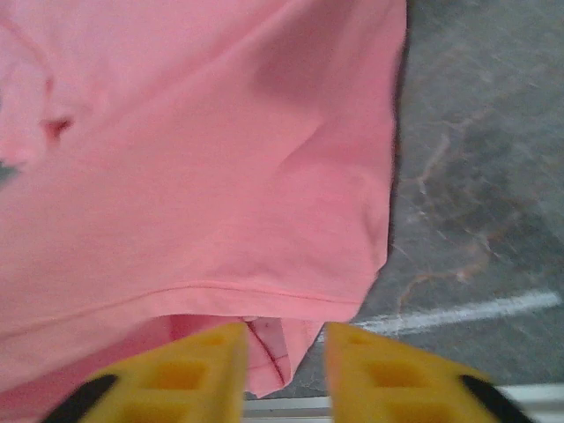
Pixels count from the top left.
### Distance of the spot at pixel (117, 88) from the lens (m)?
0.342

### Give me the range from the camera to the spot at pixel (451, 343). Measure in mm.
226

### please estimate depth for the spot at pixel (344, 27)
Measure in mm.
224

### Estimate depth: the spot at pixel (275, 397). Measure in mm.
309

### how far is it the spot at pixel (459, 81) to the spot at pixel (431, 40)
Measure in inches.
1.2

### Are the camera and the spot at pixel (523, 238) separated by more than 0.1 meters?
yes

